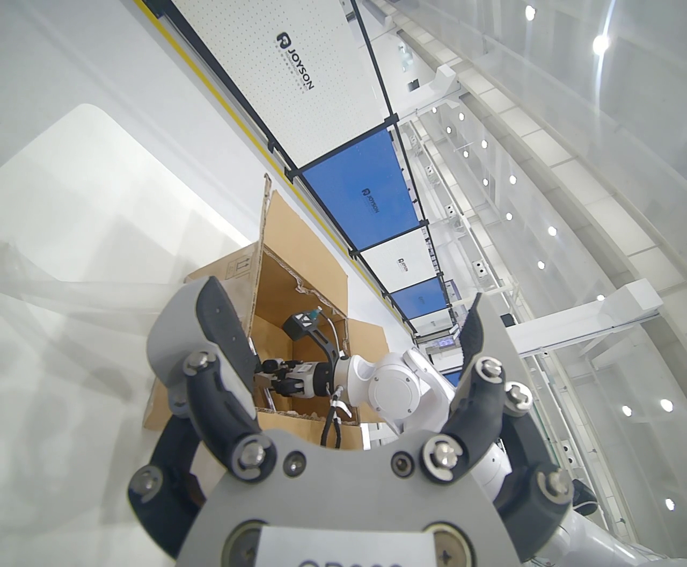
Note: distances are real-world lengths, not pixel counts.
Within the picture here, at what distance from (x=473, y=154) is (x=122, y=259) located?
8313 mm

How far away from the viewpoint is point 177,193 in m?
0.480

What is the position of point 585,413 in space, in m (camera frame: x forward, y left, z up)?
(5.700, -5.634, -3.089)

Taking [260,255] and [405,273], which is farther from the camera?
[405,273]

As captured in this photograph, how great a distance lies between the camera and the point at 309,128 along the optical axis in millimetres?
2274

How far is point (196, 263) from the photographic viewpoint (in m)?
0.467

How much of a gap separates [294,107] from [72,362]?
245.3cm

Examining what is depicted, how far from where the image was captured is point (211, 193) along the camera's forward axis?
60.39 inches

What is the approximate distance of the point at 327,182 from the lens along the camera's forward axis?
9.004 ft

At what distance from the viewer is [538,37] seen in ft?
13.670

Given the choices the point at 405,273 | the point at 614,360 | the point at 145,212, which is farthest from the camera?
the point at 614,360

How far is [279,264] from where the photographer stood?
1.408 ft

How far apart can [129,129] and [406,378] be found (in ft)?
5.325

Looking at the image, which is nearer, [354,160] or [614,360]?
[354,160]

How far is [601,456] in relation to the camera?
512.3 cm

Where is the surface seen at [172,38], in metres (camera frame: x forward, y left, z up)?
(1.633, 1.239, 1.713)

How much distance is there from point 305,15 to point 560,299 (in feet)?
23.020

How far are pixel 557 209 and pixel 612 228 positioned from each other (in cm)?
127.4

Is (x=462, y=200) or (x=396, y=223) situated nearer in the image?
(x=396, y=223)

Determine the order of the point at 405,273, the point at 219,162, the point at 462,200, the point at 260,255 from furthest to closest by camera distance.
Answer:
the point at 462,200 → the point at 405,273 → the point at 219,162 → the point at 260,255

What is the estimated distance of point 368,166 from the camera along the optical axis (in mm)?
2642

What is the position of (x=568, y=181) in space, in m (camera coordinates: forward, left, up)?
(4.651, -4.185, 1.953)

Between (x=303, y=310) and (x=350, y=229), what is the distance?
2893 millimetres
